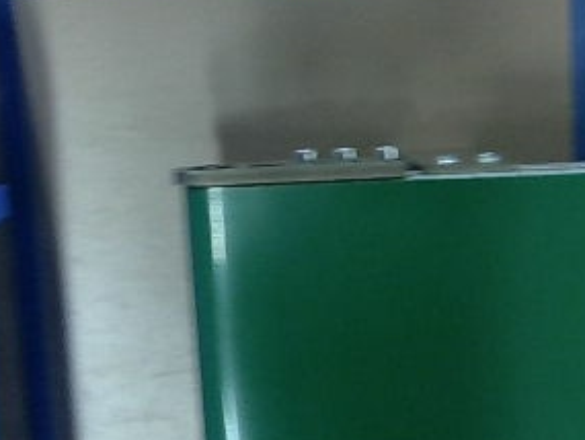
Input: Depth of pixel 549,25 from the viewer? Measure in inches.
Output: about 15.6 in
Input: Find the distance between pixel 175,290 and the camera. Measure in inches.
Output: about 16.1 in
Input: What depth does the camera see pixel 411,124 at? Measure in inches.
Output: about 15.8 in
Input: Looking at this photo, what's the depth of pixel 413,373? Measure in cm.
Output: about 34.8 cm
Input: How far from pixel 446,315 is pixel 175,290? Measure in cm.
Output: about 12.4 cm
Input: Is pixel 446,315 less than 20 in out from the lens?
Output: yes
